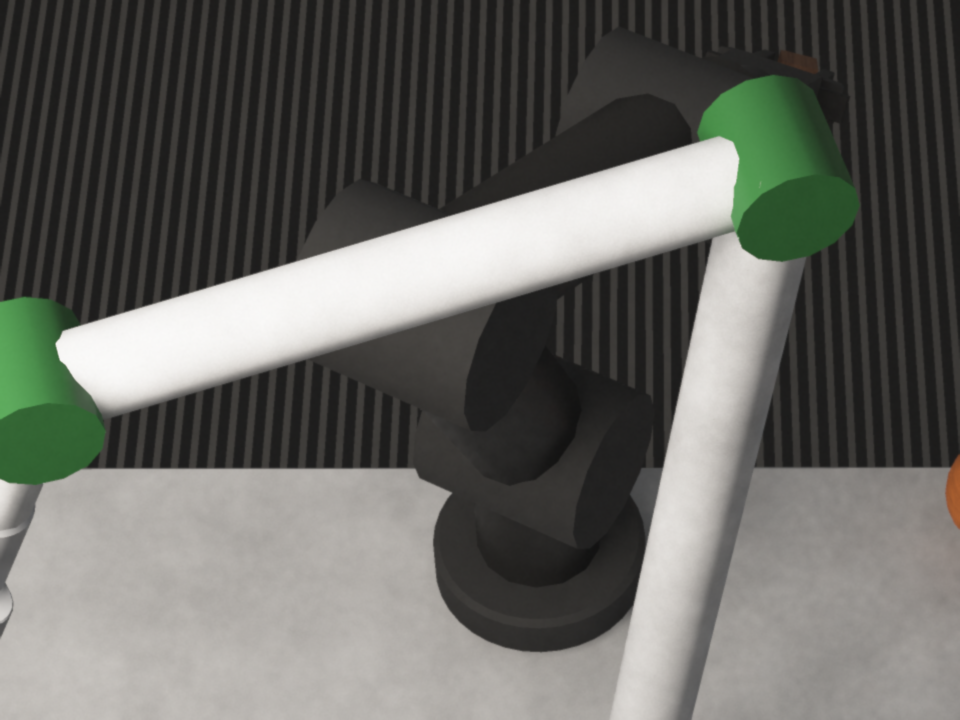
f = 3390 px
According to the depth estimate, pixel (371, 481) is 2.20 meters from the camera.
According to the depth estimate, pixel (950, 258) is 3.52 meters from the camera.
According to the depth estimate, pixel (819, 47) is 3.71 meters from the camera.
